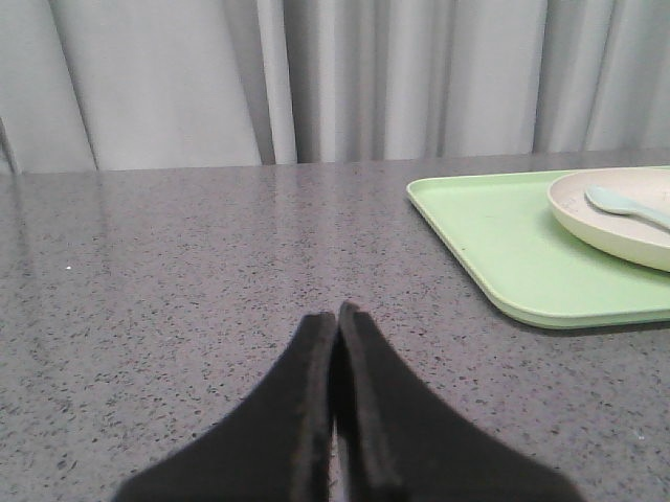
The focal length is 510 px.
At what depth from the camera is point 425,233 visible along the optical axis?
0.417 metres

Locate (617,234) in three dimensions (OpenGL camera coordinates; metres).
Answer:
(0.178, -0.005, -0.327)

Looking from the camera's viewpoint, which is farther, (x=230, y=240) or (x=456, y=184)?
(x=456, y=184)

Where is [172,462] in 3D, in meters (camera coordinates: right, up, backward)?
(-0.020, -0.028, -0.062)

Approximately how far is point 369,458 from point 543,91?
0.683 meters

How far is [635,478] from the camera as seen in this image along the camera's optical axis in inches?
7.58

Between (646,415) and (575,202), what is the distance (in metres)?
0.253

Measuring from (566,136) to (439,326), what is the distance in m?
0.483

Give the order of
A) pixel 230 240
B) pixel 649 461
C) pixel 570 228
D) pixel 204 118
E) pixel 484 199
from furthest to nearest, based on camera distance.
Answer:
1. pixel 204 118
2. pixel 484 199
3. pixel 230 240
4. pixel 570 228
5. pixel 649 461

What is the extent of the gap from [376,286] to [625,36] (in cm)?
51.1

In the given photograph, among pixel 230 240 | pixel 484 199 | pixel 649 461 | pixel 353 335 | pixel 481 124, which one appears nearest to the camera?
pixel 353 335

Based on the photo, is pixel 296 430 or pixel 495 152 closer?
pixel 296 430

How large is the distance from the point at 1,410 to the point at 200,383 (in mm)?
88

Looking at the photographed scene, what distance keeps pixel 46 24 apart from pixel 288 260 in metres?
0.405

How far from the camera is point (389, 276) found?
0.348 m

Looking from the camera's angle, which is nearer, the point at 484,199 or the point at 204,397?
the point at 204,397

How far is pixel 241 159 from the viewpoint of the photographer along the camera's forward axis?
635mm

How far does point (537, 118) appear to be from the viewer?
0.673 meters

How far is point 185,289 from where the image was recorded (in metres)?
0.339

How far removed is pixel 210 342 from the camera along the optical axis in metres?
0.281

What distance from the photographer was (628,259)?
337mm

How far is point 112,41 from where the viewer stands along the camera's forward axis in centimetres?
56.9

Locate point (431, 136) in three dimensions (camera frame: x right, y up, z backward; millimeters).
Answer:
(127, 120, -678)
